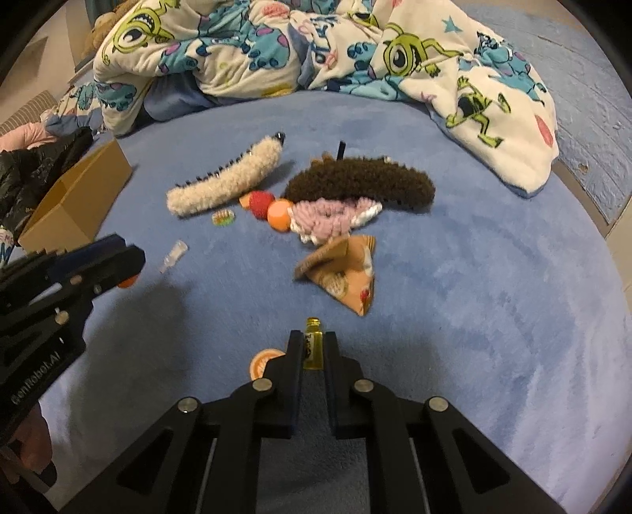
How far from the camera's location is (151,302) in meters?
0.167

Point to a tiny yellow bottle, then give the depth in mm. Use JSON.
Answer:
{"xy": [313, 343], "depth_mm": 118}

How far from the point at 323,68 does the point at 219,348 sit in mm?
574

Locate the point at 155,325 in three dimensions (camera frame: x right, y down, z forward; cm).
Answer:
(-11.9, 4.0, 15.5)

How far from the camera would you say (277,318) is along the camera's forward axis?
152 millimetres

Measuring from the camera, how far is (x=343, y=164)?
174 millimetres

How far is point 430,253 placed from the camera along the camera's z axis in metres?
0.166

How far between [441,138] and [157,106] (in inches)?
26.45

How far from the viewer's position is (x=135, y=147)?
42.1 cm

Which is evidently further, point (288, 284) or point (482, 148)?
point (482, 148)

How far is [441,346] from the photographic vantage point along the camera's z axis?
0.420 feet

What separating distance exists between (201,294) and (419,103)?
0.487 metres

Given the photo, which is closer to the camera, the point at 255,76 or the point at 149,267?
the point at 149,267

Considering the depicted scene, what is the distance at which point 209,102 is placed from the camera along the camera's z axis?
0.459 meters

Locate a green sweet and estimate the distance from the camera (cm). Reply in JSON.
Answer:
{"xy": [223, 216], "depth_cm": 20.5}

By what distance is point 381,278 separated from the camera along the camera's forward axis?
15.9 cm

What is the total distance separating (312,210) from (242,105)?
1.491ft

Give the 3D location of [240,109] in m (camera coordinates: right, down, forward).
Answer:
(-0.150, -0.347, 0.416)

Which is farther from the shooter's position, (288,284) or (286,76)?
(286,76)

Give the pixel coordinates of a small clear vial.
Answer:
[173,256]
